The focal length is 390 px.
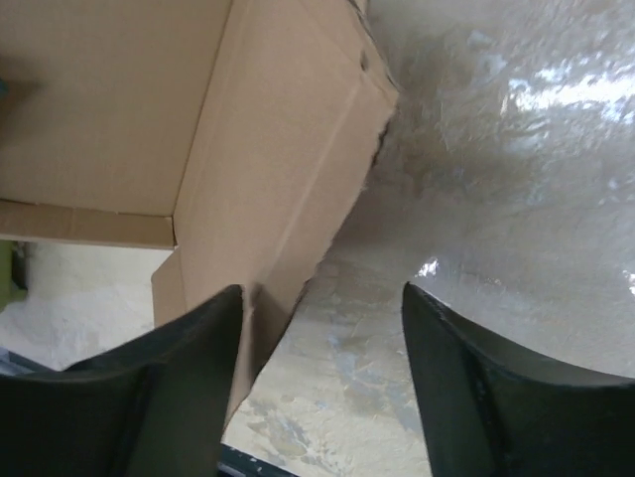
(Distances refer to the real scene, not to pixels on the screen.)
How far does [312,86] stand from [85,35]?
141mm

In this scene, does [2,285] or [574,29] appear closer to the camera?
[574,29]

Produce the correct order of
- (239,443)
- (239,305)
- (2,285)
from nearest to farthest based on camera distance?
(239,305) < (239,443) < (2,285)

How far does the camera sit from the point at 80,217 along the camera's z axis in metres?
0.252

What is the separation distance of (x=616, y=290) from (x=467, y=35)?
5.23 inches

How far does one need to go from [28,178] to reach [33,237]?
0.035 meters

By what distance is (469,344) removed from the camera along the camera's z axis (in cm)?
8.6

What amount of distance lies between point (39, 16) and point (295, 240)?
169mm

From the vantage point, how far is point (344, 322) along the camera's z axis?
25.1cm

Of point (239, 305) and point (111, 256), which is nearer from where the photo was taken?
point (239, 305)

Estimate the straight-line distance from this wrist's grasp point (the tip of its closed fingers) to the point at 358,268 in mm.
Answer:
90

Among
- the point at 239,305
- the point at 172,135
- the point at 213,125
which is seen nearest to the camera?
the point at 239,305

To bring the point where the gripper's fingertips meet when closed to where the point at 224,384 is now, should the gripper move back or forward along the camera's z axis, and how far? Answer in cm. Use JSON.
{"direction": "back", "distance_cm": 2.9}

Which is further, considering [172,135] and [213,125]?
[172,135]

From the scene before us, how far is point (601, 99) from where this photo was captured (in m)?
0.158

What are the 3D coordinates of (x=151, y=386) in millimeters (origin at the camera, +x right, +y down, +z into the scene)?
(-32, 26, 70)

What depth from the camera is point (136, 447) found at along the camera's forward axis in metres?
0.066

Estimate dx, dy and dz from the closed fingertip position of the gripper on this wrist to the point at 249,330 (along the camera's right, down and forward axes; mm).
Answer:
(-28, 15, 2)

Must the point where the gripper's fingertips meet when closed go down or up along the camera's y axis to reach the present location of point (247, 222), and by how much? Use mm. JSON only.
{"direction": "up", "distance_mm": 27}

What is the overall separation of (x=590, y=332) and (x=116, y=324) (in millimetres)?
417

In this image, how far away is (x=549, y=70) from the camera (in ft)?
0.543

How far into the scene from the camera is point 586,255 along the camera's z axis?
17.3 cm

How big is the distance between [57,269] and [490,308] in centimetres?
47.9

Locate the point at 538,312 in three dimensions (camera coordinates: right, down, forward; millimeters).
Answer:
(103, 33, 188)

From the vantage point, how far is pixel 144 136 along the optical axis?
23.4 cm

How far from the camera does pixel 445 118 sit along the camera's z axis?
0.192 m

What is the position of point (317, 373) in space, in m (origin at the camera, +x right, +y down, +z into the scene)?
(-0.005, 0.090, 0.273)
